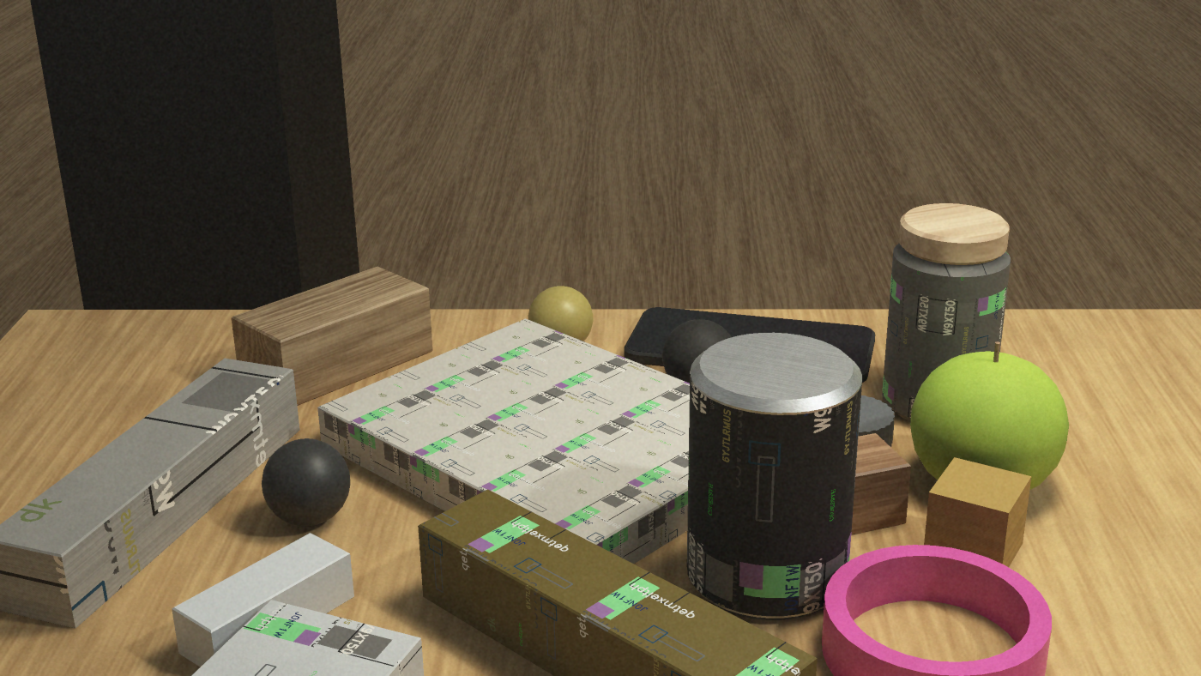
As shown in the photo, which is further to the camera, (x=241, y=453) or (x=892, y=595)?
(x=241, y=453)

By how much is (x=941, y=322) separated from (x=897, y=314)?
0.027 meters

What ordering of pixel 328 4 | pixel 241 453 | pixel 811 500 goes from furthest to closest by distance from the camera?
pixel 328 4 → pixel 241 453 → pixel 811 500

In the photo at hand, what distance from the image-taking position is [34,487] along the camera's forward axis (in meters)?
0.766

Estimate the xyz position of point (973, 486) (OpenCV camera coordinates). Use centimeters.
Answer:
(17.3, 6.9, 68.5)

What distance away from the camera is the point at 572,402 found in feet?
2.602

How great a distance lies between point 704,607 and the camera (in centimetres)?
59.7

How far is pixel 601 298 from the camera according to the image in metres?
2.720

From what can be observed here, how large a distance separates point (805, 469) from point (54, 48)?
1.498 meters

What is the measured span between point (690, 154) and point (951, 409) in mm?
2810

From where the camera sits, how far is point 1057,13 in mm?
4777

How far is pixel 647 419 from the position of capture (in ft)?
2.544

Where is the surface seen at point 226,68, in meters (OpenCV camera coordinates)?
(-0.466, -0.337, 1.843)

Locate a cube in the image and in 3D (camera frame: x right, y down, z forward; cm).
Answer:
(978,510), at (17.2, 7.9, 67.1)

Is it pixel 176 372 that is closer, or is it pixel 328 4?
pixel 176 372

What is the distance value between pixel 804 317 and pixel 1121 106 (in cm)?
315.9

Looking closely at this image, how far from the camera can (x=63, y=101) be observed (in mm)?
1867

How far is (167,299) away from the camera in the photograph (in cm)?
198.0
